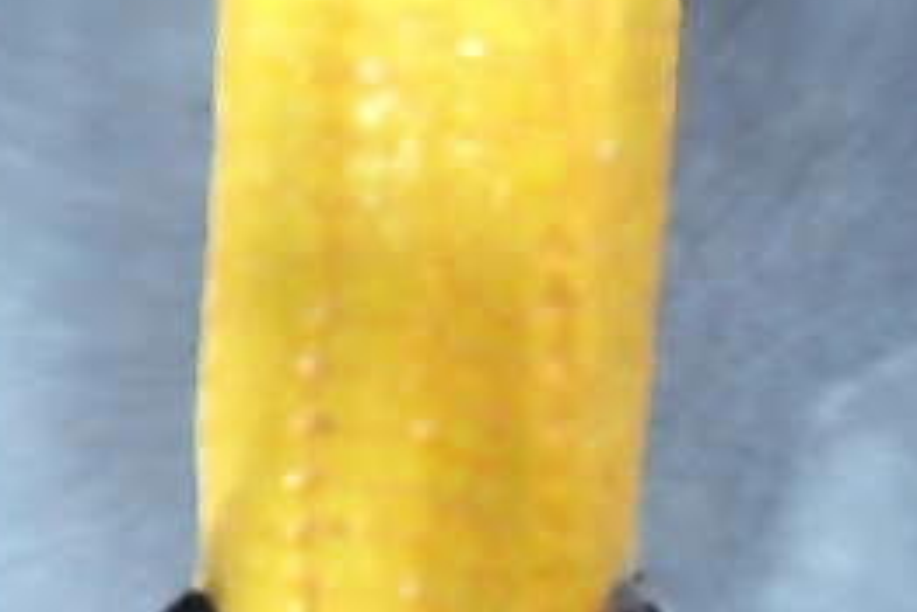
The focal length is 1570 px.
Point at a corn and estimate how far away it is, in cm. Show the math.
Location: (449, 1)
Endpoints: (207, 287), (651, 306)
Span in pixels = sqrt((651 - 207)^2 + (306 - 287)^2) = 444 px
Physical span: about 3.5 cm
Distance = focal length * physical span / span in pixels = 1570 * 3.5 / 444 = 12.4 cm
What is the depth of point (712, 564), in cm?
17.3
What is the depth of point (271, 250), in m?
0.119
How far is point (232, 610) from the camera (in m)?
0.122
